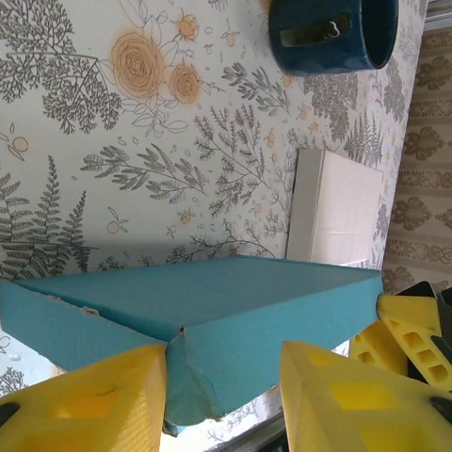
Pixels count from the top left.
[request] If the wrist turned the camera away from the flat white box seen at [336, 212], would it be turning left or right?
[reply] Left
[request] As the camera sees it, are both 'the gripper isn't left of the glossy dark-blue mug seen at [331, 33]' and 'the glossy dark-blue mug seen at [331, 33] isn't right of the gripper' true?
[reply] No
[request] Would the glossy dark-blue mug seen at [331, 33] have to move leftward in the picture to reach its centre?
[reply] Yes
